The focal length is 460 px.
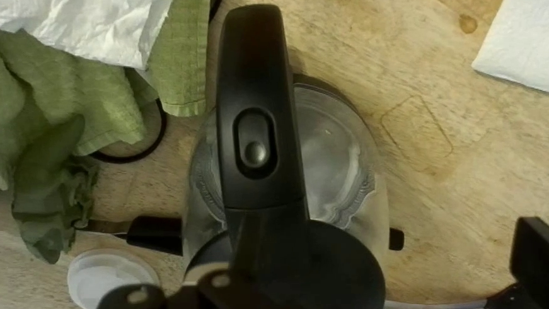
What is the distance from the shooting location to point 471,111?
15.54 inches

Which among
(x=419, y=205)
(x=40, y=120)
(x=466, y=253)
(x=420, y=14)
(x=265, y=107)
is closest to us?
(x=265, y=107)

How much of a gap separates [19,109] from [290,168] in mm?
255

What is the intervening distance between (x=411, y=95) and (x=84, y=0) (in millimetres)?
252

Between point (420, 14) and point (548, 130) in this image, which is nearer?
point (420, 14)

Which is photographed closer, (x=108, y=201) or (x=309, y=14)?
(x=309, y=14)

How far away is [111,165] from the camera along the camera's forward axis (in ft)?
1.40

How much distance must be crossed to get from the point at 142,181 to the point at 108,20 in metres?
0.17

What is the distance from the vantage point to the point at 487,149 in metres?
0.41

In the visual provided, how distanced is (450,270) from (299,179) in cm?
34.1

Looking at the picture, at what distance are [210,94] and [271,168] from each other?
195 millimetres

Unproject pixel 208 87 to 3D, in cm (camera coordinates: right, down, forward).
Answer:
(-5.4, -5.4, 38.9)

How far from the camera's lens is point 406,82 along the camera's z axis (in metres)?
0.38

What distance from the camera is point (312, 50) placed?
372 mm

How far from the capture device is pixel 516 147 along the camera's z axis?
0.41 meters

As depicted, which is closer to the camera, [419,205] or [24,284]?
[419,205]

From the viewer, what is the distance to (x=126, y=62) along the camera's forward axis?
1.010 ft

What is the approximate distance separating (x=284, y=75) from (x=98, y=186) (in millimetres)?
278

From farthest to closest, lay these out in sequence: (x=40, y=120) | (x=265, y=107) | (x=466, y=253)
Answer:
(x=466, y=253), (x=40, y=120), (x=265, y=107)

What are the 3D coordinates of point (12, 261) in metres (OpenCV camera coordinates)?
(-0.268, 0.110, 0.487)

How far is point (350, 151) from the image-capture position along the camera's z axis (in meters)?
0.32

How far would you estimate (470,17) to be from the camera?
35.6cm

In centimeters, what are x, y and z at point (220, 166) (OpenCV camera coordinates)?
(-2.5, 0.6, 21.9)
